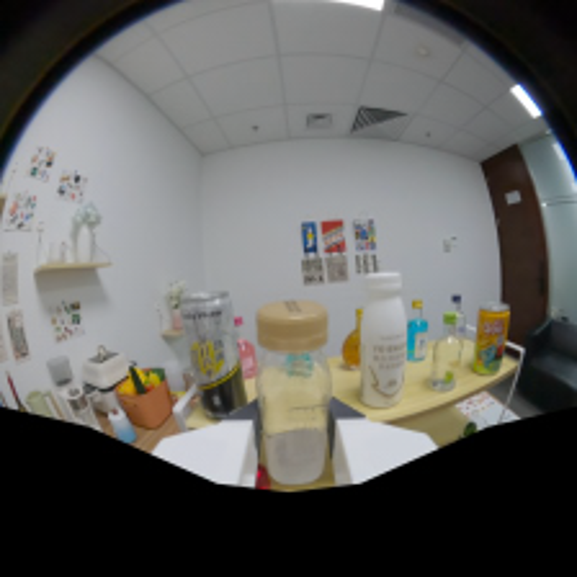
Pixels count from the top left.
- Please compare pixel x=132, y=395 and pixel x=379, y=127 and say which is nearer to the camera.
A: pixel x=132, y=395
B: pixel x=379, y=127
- A: pixel x=132, y=395
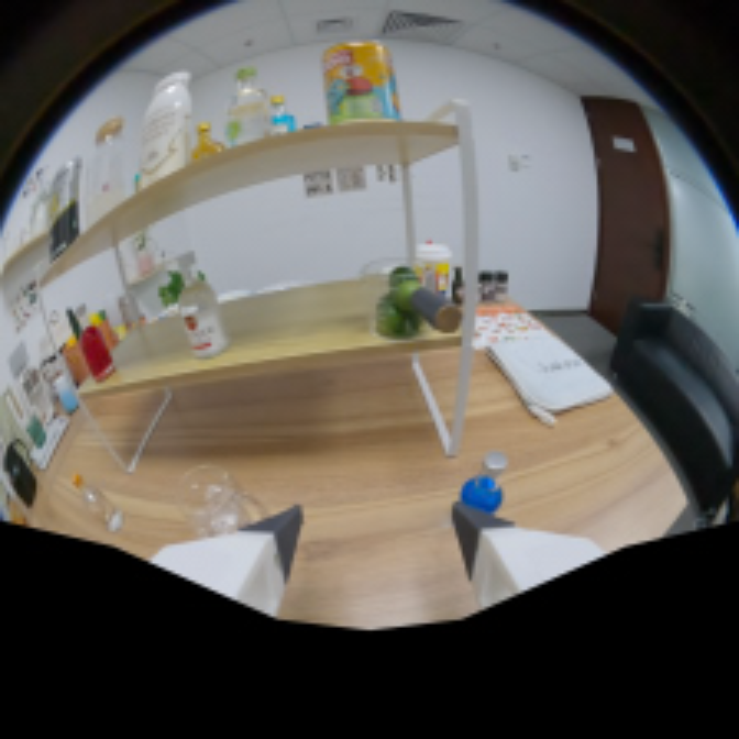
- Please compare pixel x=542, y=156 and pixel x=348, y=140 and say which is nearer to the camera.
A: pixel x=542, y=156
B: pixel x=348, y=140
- B: pixel x=348, y=140
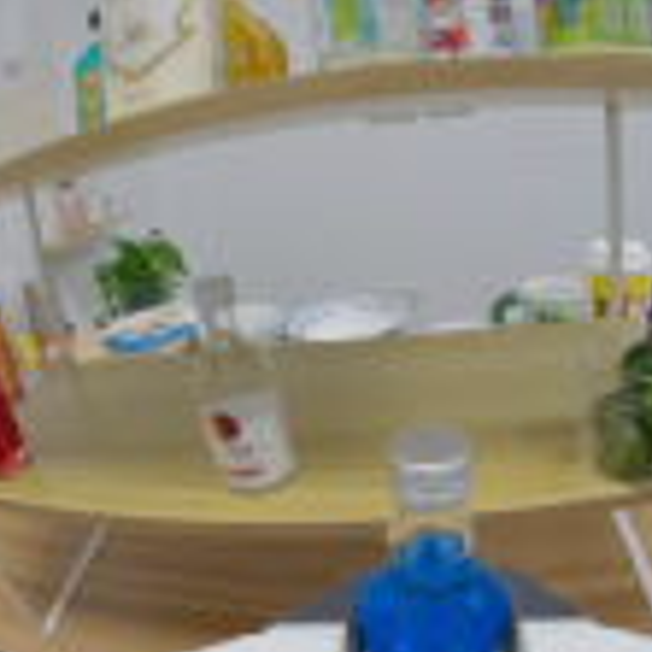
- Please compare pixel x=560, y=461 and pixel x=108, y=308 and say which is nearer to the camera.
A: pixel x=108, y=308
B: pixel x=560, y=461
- B: pixel x=560, y=461
